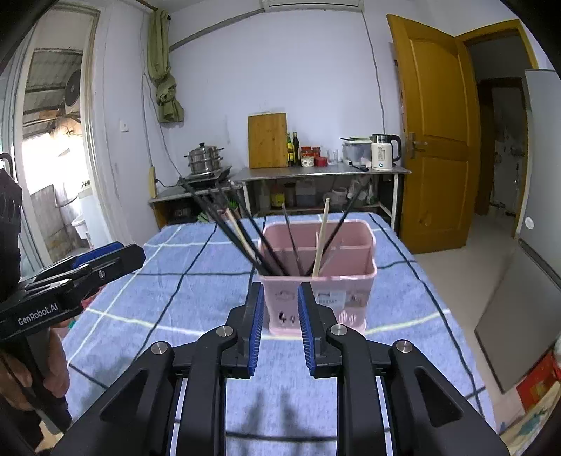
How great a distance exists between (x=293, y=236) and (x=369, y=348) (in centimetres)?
26.2

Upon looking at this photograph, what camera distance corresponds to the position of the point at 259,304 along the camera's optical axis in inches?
3.87

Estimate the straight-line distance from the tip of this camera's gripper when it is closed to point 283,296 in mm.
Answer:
142

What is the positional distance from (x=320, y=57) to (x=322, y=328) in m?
1.906

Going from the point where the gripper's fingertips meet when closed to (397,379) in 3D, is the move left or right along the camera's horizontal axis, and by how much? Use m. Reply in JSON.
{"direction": "right", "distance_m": 0.039}

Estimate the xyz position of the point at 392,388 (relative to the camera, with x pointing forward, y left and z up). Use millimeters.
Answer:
(55, -40, -54)

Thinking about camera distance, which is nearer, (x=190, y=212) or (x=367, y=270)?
(x=367, y=270)

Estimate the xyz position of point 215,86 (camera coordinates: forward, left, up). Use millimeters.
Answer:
(1419, 524, 1240)

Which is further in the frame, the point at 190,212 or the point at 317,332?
the point at 190,212

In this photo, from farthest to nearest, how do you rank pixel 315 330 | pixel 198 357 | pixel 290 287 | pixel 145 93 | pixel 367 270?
pixel 145 93 → pixel 367 270 → pixel 290 287 → pixel 315 330 → pixel 198 357

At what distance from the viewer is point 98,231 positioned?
1.420m

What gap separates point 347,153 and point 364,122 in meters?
0.340

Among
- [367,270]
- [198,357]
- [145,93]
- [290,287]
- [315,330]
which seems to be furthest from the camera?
[145,93]

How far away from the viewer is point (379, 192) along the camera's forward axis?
5.262 feet

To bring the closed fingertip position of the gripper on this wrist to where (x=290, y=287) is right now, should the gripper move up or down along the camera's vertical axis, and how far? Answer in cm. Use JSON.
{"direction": "down", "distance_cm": 2.5}

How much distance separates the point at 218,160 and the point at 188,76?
0.903 meters

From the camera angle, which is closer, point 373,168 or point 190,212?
point 373,168

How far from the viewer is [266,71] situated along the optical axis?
4.443 feet

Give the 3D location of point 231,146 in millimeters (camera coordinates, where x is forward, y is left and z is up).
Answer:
(1654, 390, 741)

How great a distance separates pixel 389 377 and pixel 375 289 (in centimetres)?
32.6

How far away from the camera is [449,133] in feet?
3.602

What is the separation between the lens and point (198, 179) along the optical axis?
1355mm

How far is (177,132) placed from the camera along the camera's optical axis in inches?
62.86

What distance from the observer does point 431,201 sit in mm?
1351

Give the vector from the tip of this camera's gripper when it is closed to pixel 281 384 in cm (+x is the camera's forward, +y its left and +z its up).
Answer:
(9.3, -0.2, -14.8)

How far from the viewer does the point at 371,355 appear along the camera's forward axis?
66 mm

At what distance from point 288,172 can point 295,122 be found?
49.8 centimetres
